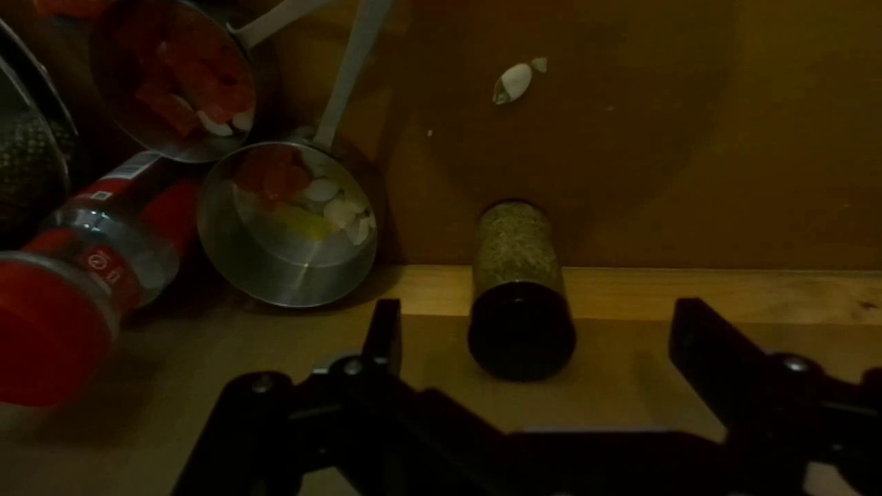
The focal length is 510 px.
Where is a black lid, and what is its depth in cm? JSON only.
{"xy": [521, 333], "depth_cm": 22.3}
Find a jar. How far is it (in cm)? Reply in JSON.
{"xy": [519, 284], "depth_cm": 22.3}
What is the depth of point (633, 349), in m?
0.251
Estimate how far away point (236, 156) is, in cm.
24.3
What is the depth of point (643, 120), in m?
0.253
